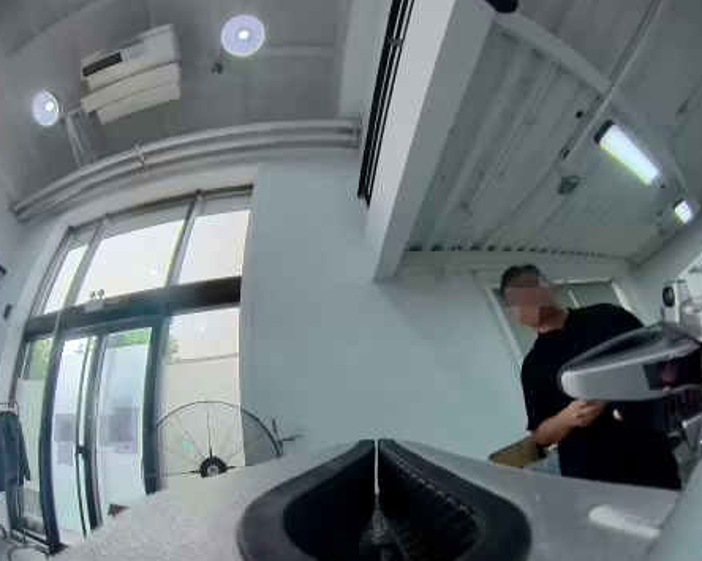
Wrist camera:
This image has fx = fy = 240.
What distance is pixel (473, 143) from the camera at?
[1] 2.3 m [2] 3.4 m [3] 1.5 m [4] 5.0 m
3
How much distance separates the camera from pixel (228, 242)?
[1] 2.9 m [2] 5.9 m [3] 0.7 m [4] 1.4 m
1
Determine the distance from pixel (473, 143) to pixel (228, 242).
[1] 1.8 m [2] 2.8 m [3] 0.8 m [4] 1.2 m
2
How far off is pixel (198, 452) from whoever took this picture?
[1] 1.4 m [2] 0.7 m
1
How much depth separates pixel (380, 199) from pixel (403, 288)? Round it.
0.4 m
